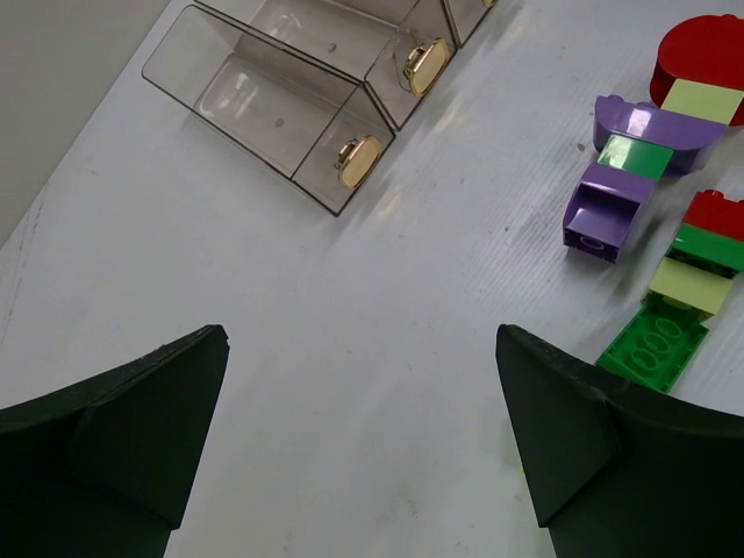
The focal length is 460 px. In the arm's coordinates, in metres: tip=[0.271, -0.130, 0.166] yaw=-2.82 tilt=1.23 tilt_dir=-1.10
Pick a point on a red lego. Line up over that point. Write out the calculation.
Red lego: at (714, 214)
Going straight down, the gripper lands at: (466, 380)
Gap right in the picture ≈ 0.139 m
Gap up in the picture ≈ 0.072 m
Picture right, in the arm's axes = (cos(yaw), sin(yaw)) = (cos(-2.82), sin(-2.82)) = (-0.949, -0.316)
Picture up, in the arm's axes = (-sin(yaw), cos(yaw)) = (0.316, -0.949)
Move = gap right · picture right + gap up · picture up = 0.139 · (-0.949, -0.316) + 0.072 · (0.316, -0.949) = (-0.109, -0.112) m
Goal = tip + move = (0.271, -0.130) + (-0.109, -0.112) = (0.162, -0.242) m
Length of the move = √((-0.109)² + (-0.112)²) = 0.156 m
Lined up already (within 0.02 m)? 0.156 ≥ 0.02, so no
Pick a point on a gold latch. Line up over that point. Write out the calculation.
Gold latch: at (357, 159)
Going straight down, the gripper lands at: (466, 380)
Gap right in the picture ≈ -0.054 m
Gap up in the picture ≈ 0.145 m
Picture right, in the arm's axes = (cos(yaw), sin(yaw)) = (cos(-2.82), sin(-2.82)) = (-0.949, -0.316)
Picture up, in the arm's axes = (-sin(yaw), cos(yaw)) = (0.316, -0.949)
Move = gap right · picture right + gap up · picture up = -0.054 · (-0.949, -0.316) + 0.145 · (0.316, -0.949) = (0.097, -0.121) m
Goal = tip + move = (0.271, -0.130) + (0.097, -0.121) = (0.368, -0.251) m
Length of the move = √(0.097² + (-0.121)²) = 0.155 m
Lined up already (within 0.02 m)? 0.155 ≥ 0.02, so no
